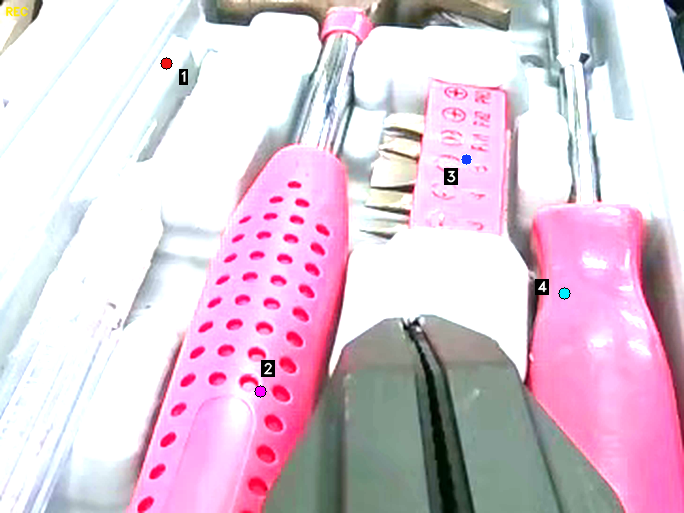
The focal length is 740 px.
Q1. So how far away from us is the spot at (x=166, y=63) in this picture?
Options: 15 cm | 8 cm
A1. 15 cm

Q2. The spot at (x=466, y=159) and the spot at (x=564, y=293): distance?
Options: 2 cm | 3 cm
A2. 3 cm

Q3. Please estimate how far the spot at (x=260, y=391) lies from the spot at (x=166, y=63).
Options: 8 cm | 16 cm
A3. 8 cm

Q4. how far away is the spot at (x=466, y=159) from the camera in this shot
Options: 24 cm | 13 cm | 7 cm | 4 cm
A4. 13 cm

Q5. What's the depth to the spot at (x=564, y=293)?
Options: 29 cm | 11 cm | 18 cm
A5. 11 cm

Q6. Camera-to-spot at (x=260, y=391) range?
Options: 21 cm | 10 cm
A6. 10 cm

